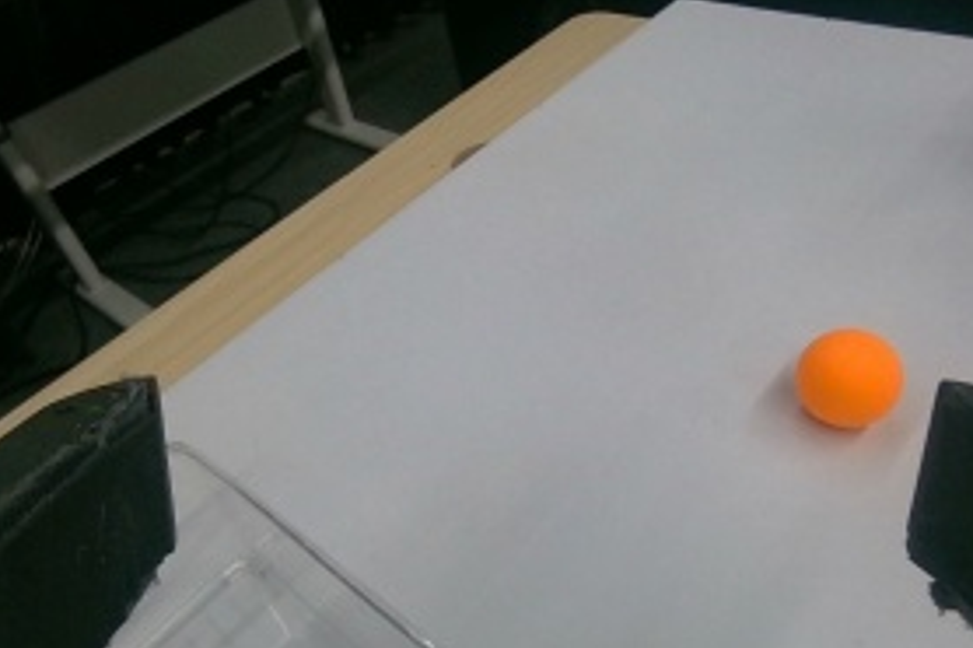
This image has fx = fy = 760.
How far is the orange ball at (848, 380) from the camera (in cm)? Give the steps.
True size ≈ 3.9 cm
Opposite edges: (848, 331), (848, 429)
Apparent size = 429 − 331 = 98 px
Depth = focal length × true size ÷ apparent size = 760 × 3.9 ÷ 98 = 30.2 cm
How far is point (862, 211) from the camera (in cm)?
41.7
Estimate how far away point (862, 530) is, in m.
0.29
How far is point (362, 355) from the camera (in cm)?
40.4
